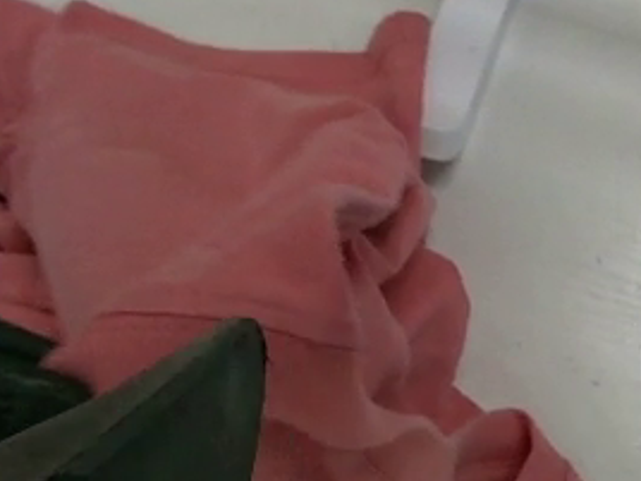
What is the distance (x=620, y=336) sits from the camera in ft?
1.245

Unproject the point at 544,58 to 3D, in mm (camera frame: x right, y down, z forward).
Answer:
(104, -85, 428)

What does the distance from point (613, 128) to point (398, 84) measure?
0.323 ft

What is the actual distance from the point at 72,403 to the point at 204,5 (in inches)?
13.41

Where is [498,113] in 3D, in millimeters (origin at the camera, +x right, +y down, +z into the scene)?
(81, -58, 425)

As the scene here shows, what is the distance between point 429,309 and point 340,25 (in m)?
0.169

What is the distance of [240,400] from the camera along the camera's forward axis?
139 mm

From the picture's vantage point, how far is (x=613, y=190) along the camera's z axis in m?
0.400

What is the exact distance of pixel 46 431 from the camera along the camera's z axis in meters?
0.104

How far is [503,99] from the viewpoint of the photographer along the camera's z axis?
426mm

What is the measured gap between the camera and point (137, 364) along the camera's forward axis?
7.02 inches

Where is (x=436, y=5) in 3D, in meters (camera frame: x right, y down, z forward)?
(0.056, -0.113, 0.451)

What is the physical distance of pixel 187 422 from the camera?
0.117 m

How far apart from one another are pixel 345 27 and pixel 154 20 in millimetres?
98

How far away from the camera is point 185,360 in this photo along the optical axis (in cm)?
12.7

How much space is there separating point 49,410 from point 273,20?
1.074 feet

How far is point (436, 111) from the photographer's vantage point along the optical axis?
0.411m
